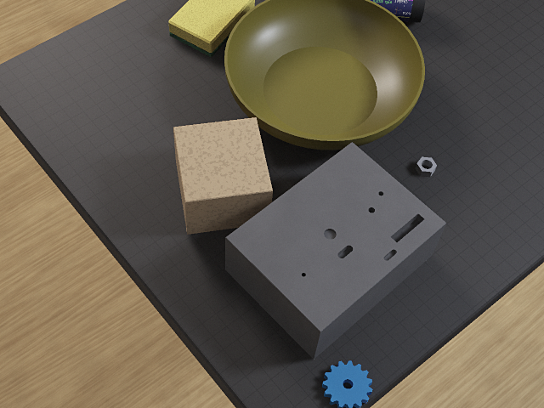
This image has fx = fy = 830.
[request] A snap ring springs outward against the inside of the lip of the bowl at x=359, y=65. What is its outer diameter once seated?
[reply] 0.218 meters
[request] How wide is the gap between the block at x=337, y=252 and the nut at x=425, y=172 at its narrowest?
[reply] 0.065 meters
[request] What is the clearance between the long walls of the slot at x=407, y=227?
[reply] 0.009 meters
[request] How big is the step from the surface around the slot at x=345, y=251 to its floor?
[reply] 0.007 meters
